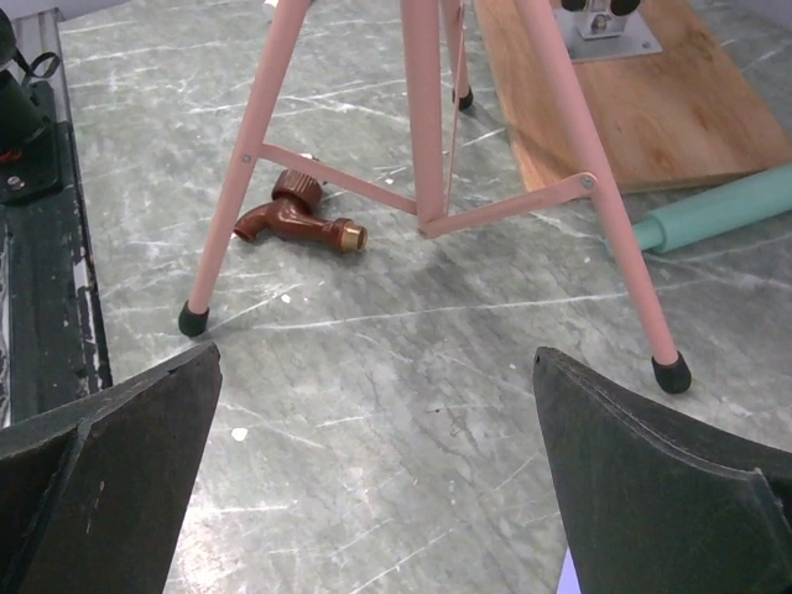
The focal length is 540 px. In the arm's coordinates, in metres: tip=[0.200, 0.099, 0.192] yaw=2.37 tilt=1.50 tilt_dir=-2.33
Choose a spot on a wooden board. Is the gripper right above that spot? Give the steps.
Wooden board: at (691, 133)
Where the gripper would land: (413, 525)
Offset right in the image ≈ 0.241 m
Offset up in the image ≈ 0.304 m
Image right, in the arm's axes = (cos(yaw), sin(yaw)) = (cos(2.37), sin(2.37)) = (-0.717, 0.697)
Image up, in the arm's axes = (-sin(yaw), cos(yaw)) = (-0.697, -0.717)
Move = offset right * image right + offset up * image up = 0.241 * (-0.717, 0.697) + 0.304 * (-0.697, -0.717) = (-0.385, -0.050) m
Target = tip + move = (0.200, 0.099) + (-0.385, -0.050) = (-0.185, 0.049) m
Length of the move = sqrt((-0.385)^2 + (-0.050)^2) = 0.388 m
Lined up (within 0.02 m)? 0.388 >= 0.02, so no
